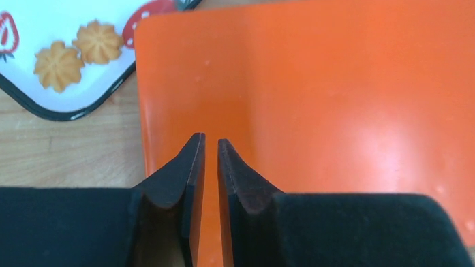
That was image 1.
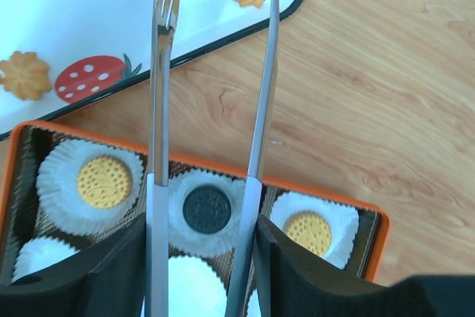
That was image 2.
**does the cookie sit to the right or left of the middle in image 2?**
Left.

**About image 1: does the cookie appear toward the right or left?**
Left.

